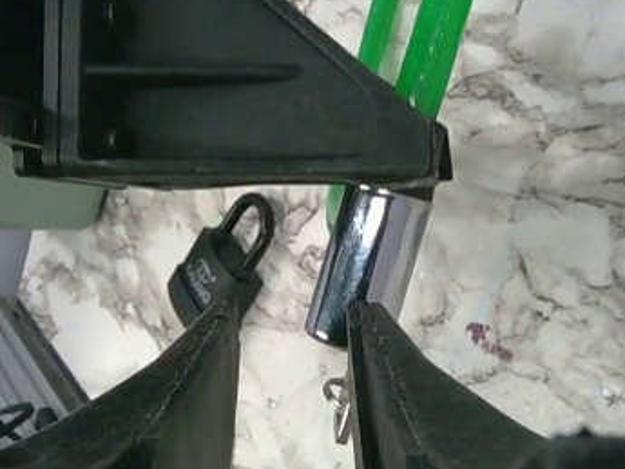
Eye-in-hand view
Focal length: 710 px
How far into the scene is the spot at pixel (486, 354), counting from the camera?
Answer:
29.4 cm
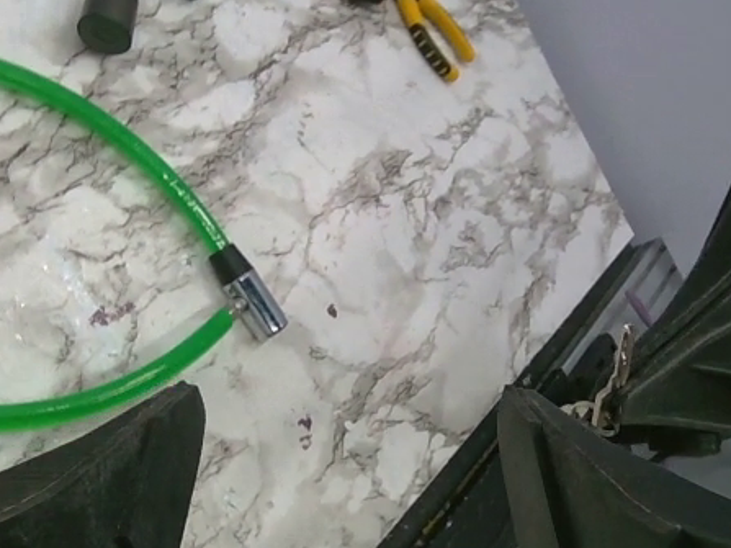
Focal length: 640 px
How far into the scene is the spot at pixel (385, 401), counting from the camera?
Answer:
43.9 cm
